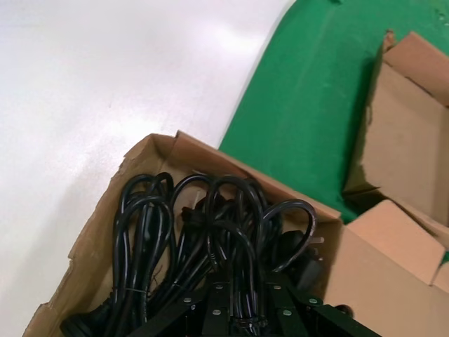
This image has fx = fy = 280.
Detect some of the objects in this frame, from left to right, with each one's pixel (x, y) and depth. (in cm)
1. brown cardboard box: [87, 281]; 22.7 cm
2. brown cardboard box: [386, 267]; 29.8 cm
3. brown cardboard box: [401, 152]; 39.2 cm

